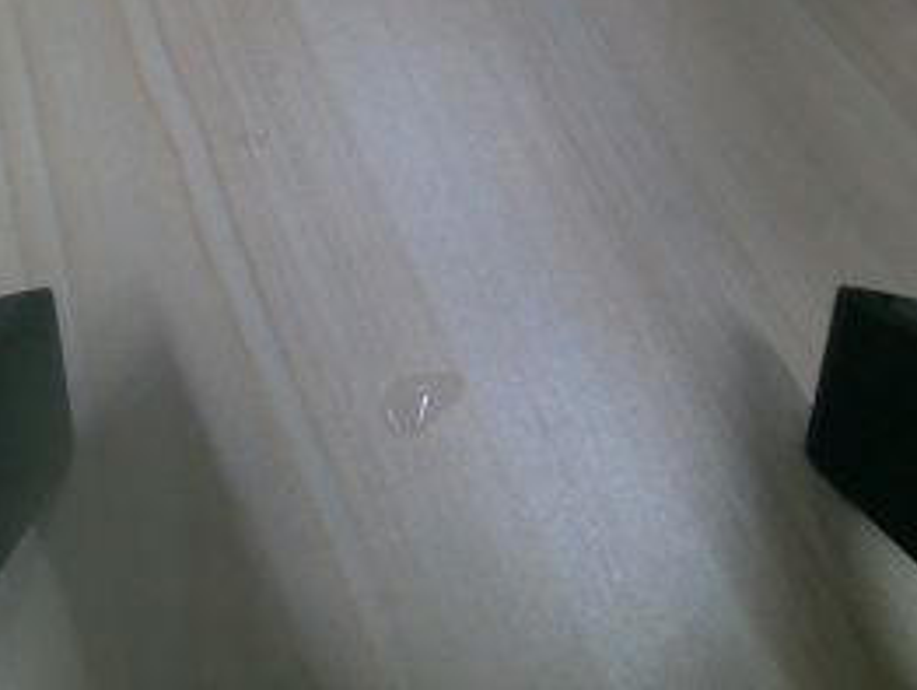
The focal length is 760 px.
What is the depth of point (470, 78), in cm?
12.4
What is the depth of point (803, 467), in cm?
9.5
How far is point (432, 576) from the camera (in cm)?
9.0
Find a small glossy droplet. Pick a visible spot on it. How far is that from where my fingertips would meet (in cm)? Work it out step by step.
Where the fingertips would meet: at (430, 313), depth ≈ 11.2 cm
Small glossy droplet: at (425, 394), depth ≈ 10.0 cm
Forward = object depth - fingertip depth = 10.0 - 11.2 = -1.2 cm
Right of the fingertips ≈ -0.2 cm
Down from the fingertips ≈ 1.0 cm
Straight-line distance = √(forward² + right² + down²) = √((-1.2)² + (-0.2)² + 1.0²) = 1.6 cm
